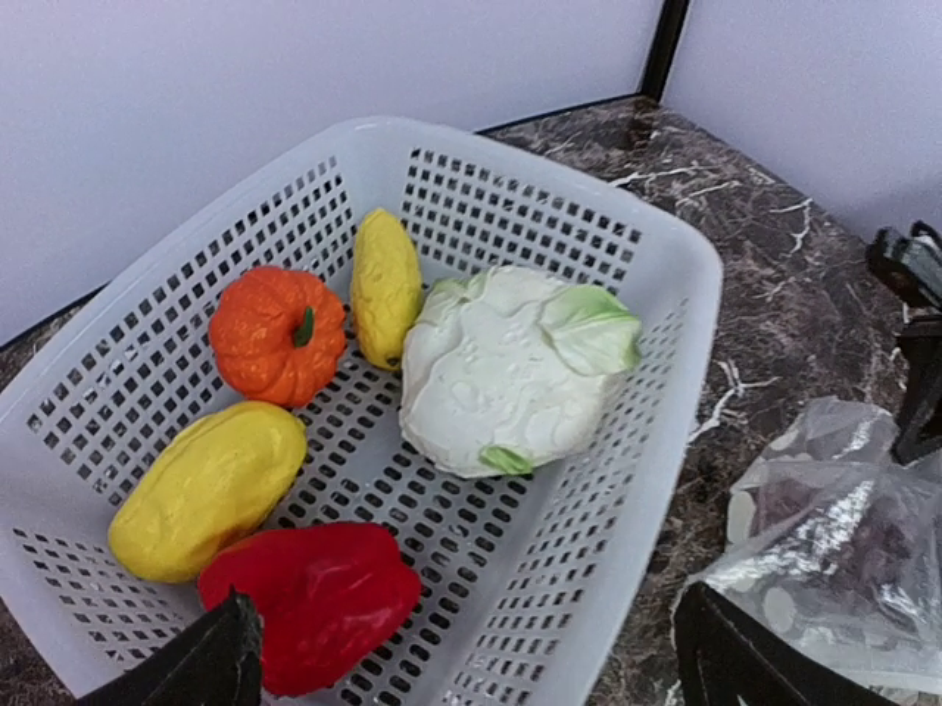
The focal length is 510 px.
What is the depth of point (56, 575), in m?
0.14
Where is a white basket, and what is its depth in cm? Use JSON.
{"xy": [532, 567], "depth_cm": 21.9}
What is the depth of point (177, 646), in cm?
6.7
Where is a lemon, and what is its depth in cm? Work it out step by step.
Position in the image: (387, 275)
Endpoints: (351, 289), (420, 289)
Apparent size = 420 - 351 = 69 px
Real size ≈ 4.2 cm
Depth = focal length × real size / apparent size = 510 × 4.2 / 69 = 31.0 cm
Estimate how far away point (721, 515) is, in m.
0.27
